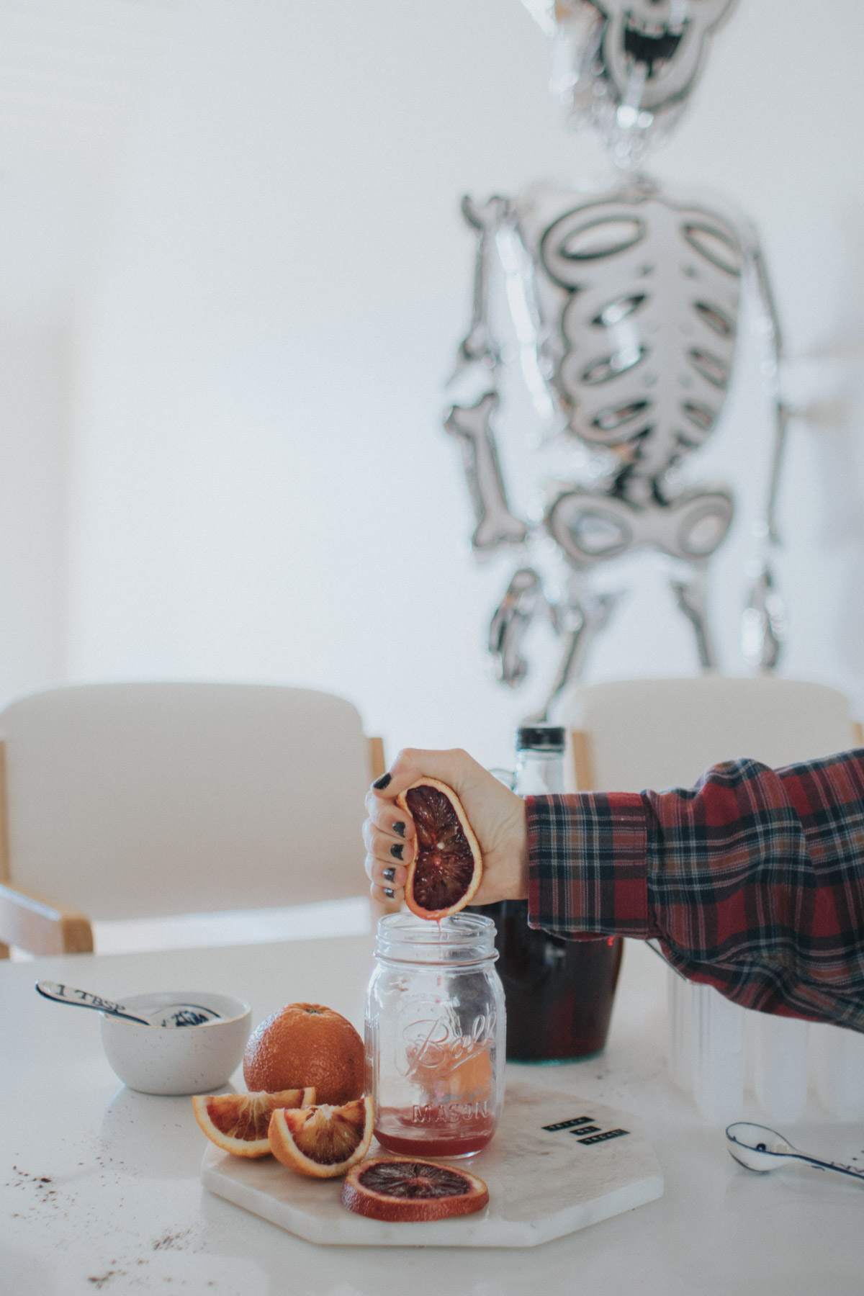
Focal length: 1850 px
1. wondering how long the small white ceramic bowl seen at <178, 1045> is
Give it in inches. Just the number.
3.4
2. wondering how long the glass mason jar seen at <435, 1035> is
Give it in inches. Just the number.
5.1
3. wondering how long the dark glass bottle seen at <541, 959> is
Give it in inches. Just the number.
8.6
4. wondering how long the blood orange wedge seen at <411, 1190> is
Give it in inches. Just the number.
2.9
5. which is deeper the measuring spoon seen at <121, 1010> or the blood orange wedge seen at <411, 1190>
measuring spoon
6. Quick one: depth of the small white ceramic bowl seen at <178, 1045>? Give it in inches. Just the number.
43.8
